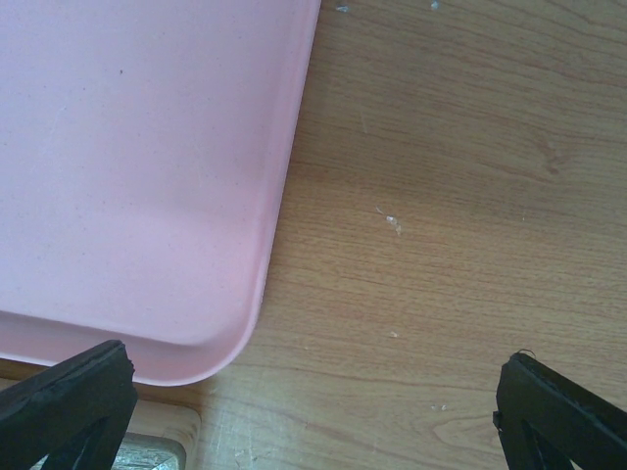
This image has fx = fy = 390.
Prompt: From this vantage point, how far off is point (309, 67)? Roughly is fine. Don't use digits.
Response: One hundred forty-seven millimetres.

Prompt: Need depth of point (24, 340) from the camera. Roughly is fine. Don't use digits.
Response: One hundred forty-five millimetres.

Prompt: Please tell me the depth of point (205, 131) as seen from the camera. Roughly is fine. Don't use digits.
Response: One hundred forty-seven millimetres.

